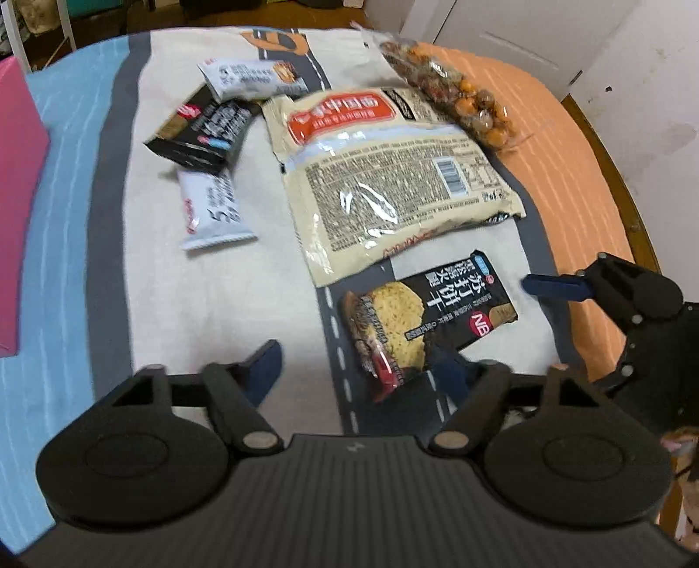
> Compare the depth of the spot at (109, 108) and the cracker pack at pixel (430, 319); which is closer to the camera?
the cracker pack at pixel (430, 319)
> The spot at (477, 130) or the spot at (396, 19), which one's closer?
the spot at (477, 130)
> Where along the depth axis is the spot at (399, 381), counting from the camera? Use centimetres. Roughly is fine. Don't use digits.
sixteen centimetres
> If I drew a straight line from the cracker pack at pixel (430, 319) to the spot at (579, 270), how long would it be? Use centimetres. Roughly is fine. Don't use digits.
thirteen centimetres
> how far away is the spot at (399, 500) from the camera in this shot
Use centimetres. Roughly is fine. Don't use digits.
five centimetres
